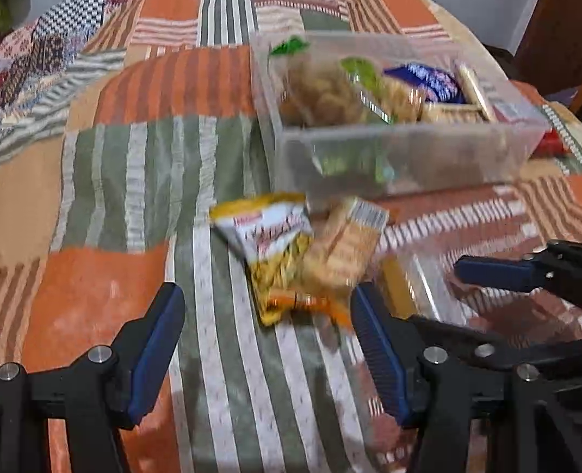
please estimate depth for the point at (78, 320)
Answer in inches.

7 inches

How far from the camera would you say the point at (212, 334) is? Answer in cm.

19 centimeters

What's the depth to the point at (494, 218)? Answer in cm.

24 centimeters

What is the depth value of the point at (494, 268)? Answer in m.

0.17 meters

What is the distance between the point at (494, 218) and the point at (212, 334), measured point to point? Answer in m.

0.23 meters

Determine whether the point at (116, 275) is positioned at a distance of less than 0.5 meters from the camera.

yes

